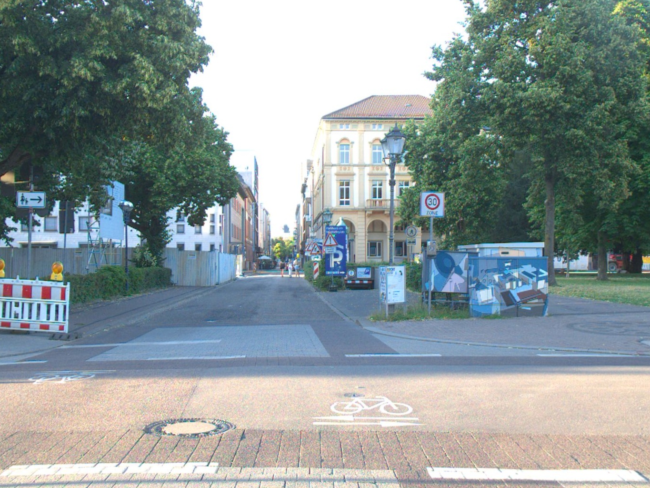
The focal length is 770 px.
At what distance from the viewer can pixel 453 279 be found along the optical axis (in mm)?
19647

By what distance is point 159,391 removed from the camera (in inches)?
318

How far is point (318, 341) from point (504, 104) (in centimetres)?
1854

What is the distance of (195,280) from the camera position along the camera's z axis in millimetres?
45282

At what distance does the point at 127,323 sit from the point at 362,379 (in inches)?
469

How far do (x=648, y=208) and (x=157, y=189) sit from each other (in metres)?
24.3

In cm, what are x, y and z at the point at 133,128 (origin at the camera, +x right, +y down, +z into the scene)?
(-582, -332, 2322)

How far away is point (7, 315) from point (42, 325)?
0.75 metres

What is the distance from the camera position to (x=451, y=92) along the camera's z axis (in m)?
31.3

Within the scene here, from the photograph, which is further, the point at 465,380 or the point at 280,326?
the point at 280,326

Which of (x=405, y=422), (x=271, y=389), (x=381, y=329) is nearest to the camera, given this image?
(x=405, y=422)

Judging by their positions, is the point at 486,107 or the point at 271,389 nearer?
the point at 271,389

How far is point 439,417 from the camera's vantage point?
22.3ft

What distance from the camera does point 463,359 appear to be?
10818 mm

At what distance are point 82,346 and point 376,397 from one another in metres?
7.67

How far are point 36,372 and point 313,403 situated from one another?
4.23 m

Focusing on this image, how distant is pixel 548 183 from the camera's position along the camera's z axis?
32.9 metres

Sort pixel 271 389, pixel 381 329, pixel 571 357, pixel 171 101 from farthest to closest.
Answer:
pixel 171 101
pixel 381 329
pixel 571 357
pixel 271 389

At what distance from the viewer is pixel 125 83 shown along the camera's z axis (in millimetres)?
16125

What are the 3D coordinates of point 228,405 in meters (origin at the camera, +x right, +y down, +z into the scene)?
(-0.92, 1.46, 7.27)

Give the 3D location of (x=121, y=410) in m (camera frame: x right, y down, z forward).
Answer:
(-1.90, 1.47, 7.11)

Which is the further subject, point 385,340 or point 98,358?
point 385,340

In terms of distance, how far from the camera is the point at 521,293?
18.7 metres
